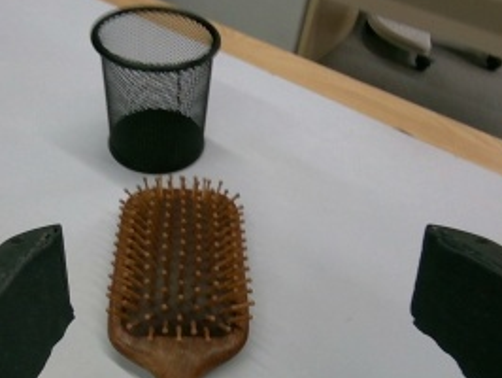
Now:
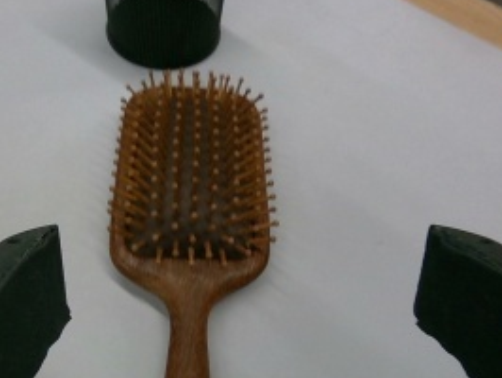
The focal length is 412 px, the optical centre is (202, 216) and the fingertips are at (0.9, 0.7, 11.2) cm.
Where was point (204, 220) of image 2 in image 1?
[190, 301]
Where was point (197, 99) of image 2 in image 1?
[183, 199]
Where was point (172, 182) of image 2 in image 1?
[162, 269]
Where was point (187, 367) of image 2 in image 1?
out of view
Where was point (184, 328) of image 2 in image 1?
out of view
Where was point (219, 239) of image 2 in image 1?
[203, 317]
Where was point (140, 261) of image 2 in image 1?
[134, 339]
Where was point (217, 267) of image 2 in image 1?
[202, 343]
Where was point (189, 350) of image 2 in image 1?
out of view
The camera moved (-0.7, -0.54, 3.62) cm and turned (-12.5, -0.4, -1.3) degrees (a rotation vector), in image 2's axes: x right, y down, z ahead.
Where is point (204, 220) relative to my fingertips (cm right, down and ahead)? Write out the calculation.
Match in image 1: (190, 301)
Lens distortion: small
Without the rotation = (190, 301) rotated by (12.5, 0.4, 1.3) degrees = (192, 210)
Shift in x = 192 − 204 = -12 px
Pixels from centre = 192 − 202 = -10 px
Depth = (focal length × move right − pixels from centre × move ahead) / shift = (412 × (-0.7) − (-10) × 3.62) / (-12) = (-288.4 − (-36.2)) / (-12) = -252.2 / (-12) = 21.0 cm
Right of the camera = (x − centre x) × depth / focal length = (204 − 202) × 21.0 / 412 = 0.1 cm
Down from the camera = (y − centre y) × depth / focal length = (220 − 216) × 21.0 / 412 = 0.2 cm
Offset = (right, down, depth) − fingertips = (0.1, 0.2, 21.0) − (0.9, 0.7, 11.2) = (-0.8, -0.5, 9.8) cm
Between the fingers? no
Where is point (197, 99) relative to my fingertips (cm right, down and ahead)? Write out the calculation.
Match in image 1: (183, 199)
Lens distortion: small
Without the rotation = (183, 199) rotated by (12.5, 0.4, 1.3) degrees = (187, 106)
Shift in x = 187 − 197 = -10 px
Pixels from centre = 187 − 202 = -15 px
Depth = (focal length × move right − pixels from centre × move ahead) / shift = (412 × (-0.7) − (-15) × 3.62) / (-10) = (-288.4 − (-54.3)) / (-10) = -234.1 / (-10) = 23.4 cm
Right of the camera = (x − centre x) × depth / focal length = (197 − 202) × 23.4 / 412 = -0.3 cm
Down from the camera = (y − centre y) × depth / focal length = (99 − 216) × 23.4 / 412 = -6.6 cm
Offset = (right, down, depth) − fingertips = (-0.3, -6.6, 23.4) − (0.9, 0.7, 11.2) = (-1.2, -7.3, 12.2) cm
Between the fingers? no
